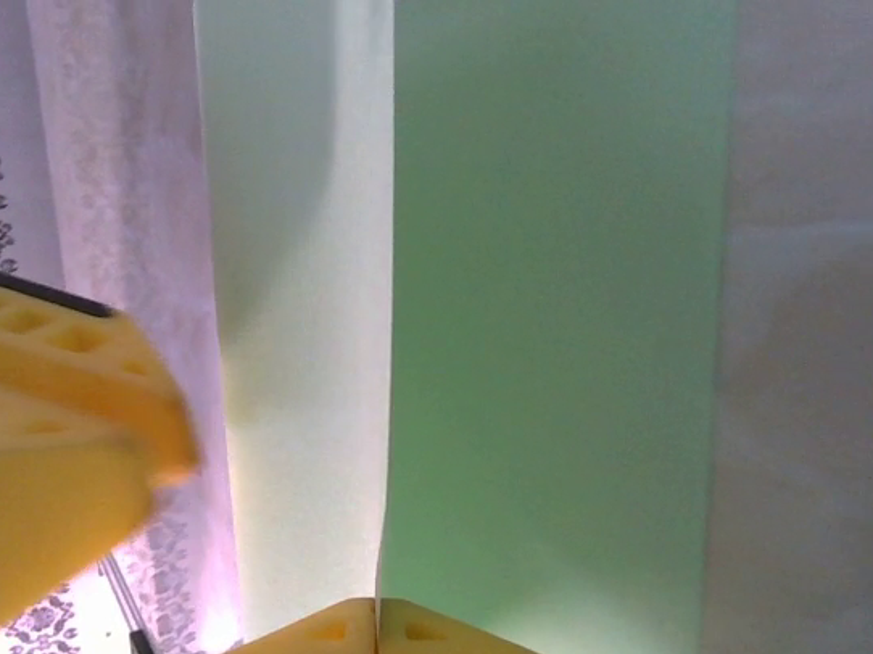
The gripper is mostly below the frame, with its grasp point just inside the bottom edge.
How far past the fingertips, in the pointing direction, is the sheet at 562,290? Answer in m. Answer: 0.023 metres
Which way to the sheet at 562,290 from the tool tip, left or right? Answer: right
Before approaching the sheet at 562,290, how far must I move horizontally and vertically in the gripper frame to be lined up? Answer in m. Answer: right 0.028 metres and up 0.045 metres
